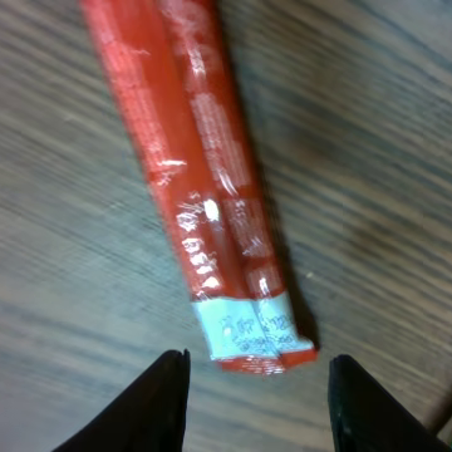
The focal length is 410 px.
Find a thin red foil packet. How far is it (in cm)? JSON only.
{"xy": [155, 35], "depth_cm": 8.8}
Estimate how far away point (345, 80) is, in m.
0.097
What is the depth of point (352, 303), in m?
0.123
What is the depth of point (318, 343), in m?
0.131
